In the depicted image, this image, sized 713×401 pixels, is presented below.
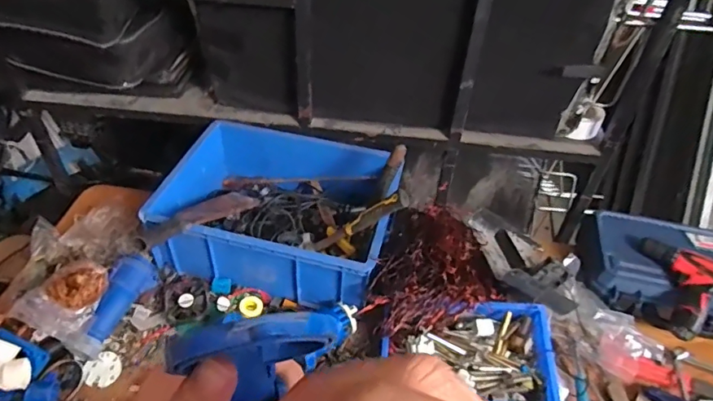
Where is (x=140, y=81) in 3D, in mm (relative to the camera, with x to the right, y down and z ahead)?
(-520, -285, 1193)

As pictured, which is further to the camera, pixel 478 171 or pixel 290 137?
pixel 478 171

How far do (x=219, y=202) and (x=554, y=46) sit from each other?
829mm

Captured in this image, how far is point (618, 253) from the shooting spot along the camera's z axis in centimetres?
111.9

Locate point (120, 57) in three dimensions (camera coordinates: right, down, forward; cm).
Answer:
(-53.6, -32.5, 112.9)

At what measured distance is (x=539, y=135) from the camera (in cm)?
127.0

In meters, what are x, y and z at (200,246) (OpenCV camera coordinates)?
(-0.308, 0.091, 0.980)

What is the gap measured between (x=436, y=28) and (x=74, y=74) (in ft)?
3.005

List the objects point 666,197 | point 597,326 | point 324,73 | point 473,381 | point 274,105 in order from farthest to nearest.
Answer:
point 666,197, point 324,73, point 274,105, point 597,326, point 473,381

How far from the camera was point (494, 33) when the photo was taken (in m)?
1.076

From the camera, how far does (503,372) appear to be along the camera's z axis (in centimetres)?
90.2

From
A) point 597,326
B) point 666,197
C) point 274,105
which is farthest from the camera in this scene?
point 666,197

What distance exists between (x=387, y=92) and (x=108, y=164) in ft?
4.348

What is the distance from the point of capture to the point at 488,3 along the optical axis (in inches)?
39.24

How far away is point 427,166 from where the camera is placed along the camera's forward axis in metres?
1.568

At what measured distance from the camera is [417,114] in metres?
1.447

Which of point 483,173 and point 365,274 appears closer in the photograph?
point 365,274

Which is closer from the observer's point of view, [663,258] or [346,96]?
[663,258]

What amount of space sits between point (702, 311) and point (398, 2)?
3.226 ft

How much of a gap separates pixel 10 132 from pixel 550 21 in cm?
170.0

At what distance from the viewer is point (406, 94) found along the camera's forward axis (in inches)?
56.48

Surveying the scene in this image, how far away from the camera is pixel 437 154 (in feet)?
5.070

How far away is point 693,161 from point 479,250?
1239mm
